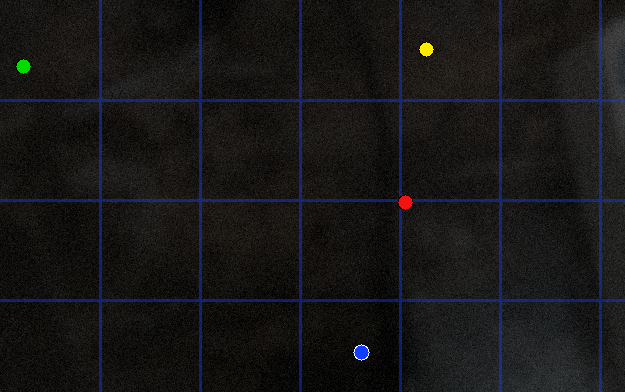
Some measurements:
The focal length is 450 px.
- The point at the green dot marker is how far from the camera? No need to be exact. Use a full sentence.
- Seen from the camera, the point at the green dot marker lies at a depth of 0.13m.
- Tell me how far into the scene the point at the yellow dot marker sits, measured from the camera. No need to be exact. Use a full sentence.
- The camera depth at the point at the yellow dot marker is 0.12m.
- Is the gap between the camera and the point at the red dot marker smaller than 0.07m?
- No
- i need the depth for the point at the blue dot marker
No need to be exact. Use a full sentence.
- The point at the blue dot marker sits 0.12m from the camera.
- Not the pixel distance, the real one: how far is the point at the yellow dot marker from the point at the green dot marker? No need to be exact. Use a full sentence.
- The distance of the point at the yellow dot marker from the point at the green dot marker is about 0.11m.
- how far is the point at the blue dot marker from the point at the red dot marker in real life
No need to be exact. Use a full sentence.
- A string stretched from the point at the red dot marker to the point at the blue dot marker would measure 0.04m.
